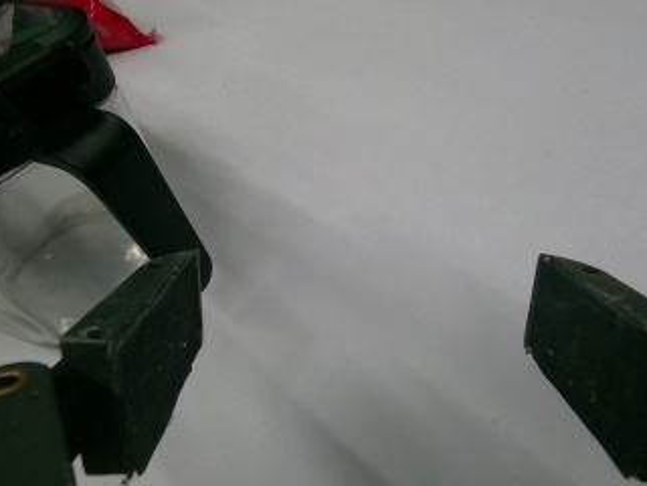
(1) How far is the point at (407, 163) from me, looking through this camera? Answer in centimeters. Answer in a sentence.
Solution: The point at (407, 163) appears at a camera distance of 19.6 cm.
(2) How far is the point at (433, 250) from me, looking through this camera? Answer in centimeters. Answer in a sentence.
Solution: The point at (433, 250) appears at a camera distance of 16.3 cm.
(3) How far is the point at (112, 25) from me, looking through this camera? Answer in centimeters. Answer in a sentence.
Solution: The point at (112, 25) appears at a camera distance of 31.3 cm.
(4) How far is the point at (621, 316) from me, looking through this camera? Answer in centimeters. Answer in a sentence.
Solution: The point at (621, 316) appears at a camera distance of 6.9 cm.
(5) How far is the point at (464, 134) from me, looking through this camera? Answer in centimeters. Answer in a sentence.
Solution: The point at (464, 134) appears at a camera distance of 20.5 cm.
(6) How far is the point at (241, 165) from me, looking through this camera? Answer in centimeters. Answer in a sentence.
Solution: The point at (241, 165) appears at a camera distance of 20.9 cm.
